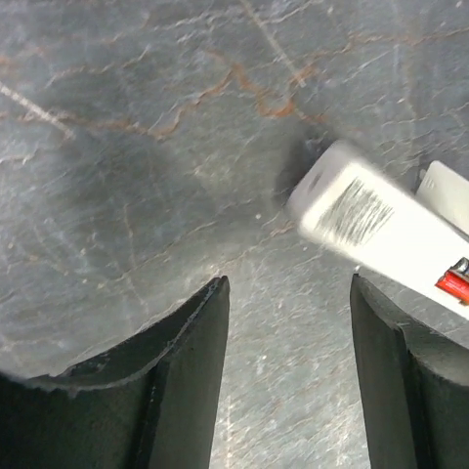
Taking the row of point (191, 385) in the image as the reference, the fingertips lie above it.
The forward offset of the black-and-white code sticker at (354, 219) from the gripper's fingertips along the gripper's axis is 3.6cm.
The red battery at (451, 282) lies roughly 9.7cm from the fingertips.
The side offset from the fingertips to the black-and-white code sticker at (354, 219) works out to 2.6cm right.
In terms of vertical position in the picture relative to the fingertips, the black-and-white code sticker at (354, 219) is further up.
